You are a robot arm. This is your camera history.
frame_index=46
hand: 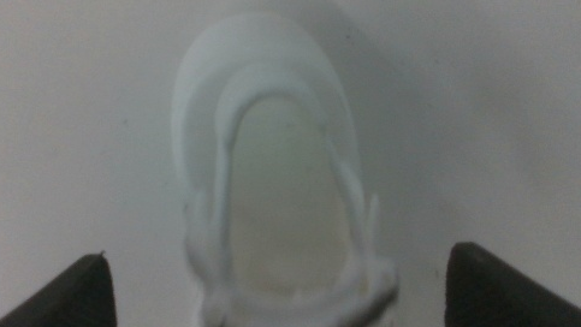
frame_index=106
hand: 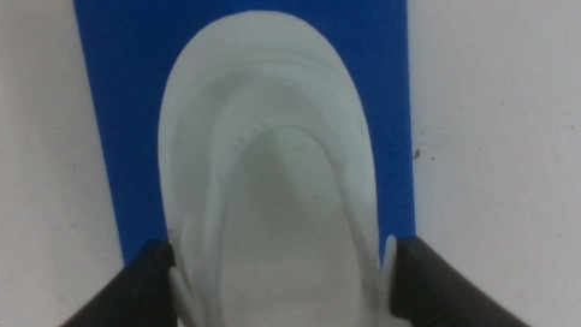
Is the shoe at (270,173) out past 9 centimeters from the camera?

yes

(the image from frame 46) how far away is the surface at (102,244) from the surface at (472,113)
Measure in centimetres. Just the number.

12.1

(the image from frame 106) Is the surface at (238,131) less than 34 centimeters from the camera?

yes

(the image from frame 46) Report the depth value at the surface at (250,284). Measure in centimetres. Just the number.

17.1

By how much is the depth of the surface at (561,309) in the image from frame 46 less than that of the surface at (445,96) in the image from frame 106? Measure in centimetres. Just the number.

8.2

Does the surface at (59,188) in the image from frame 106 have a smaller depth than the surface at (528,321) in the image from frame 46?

no

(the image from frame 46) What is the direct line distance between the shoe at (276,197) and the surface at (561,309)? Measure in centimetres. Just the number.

9.3

